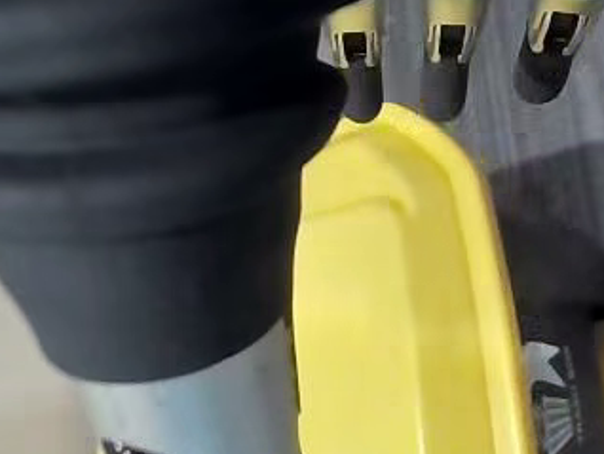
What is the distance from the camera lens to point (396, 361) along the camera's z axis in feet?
0.940

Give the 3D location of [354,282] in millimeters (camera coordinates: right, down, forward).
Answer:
(29, 30, 313)

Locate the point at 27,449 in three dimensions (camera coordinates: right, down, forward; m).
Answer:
(-0.195, 0.159, 0.444)

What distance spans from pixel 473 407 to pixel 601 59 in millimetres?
547

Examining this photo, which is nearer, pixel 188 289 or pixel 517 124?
pixel 188 289

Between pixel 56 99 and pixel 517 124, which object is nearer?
pixel 56 99

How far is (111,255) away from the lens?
0.053 metres

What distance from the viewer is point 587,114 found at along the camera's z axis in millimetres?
644

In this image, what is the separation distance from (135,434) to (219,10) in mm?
43

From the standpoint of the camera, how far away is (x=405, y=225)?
0.297 m

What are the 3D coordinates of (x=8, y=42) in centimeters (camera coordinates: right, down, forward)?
(-2.1, -1.4, 4.5)

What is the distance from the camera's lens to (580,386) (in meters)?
0.424

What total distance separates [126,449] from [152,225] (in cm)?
2.7

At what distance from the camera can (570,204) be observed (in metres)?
0.646

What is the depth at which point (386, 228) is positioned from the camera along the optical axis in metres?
0.304

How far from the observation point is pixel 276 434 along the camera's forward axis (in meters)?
0.066

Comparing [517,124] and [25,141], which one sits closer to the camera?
[25,141]

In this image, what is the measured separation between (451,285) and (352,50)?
0.156 meters

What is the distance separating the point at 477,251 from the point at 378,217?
0.058 meters

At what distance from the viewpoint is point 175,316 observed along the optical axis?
5.6 cm
